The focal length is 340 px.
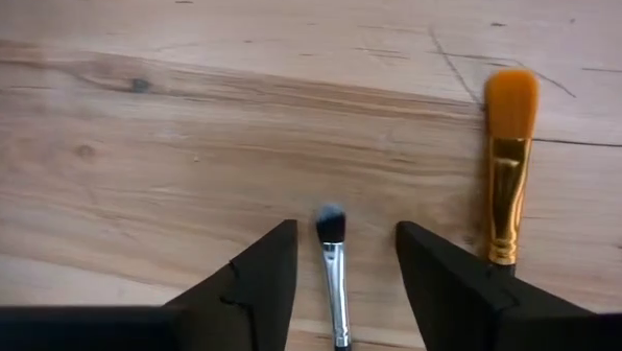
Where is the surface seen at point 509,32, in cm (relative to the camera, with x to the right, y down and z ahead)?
(5.1, -3.6, 8.5)

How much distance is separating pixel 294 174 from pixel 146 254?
0.204 feet

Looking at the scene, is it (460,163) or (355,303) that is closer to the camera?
(460,163)

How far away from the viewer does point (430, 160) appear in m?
0.098

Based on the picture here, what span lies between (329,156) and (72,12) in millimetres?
81

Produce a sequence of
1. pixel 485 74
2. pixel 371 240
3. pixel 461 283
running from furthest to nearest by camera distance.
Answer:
1. pixel 371 240
2. pixel 485 74
3. pixel 461 283

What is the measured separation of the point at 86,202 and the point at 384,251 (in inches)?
3.98

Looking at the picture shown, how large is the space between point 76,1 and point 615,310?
0.191 metres

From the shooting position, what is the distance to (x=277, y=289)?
0.243ft

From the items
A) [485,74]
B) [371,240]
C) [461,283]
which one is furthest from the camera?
[371,240]

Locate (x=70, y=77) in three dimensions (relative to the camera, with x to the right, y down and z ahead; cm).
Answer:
(-7.0, -2.8, 9.9)

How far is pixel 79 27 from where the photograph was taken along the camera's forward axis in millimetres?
94

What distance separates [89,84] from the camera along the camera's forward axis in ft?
0.325

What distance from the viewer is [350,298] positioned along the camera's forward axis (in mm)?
119

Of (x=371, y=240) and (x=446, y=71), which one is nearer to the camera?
(x=446, y=71)

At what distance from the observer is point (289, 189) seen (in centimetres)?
10.6

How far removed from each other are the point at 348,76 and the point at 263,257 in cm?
5.2

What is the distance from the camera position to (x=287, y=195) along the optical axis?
10.7 cm

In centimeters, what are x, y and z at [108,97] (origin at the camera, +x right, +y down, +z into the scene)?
(-6.0, -2.3, 10.0)

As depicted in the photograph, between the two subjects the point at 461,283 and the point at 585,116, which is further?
the point at 585,116

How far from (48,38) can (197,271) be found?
0.274 ft

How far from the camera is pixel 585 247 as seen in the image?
0.341 feet

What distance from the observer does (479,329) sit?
60 mm
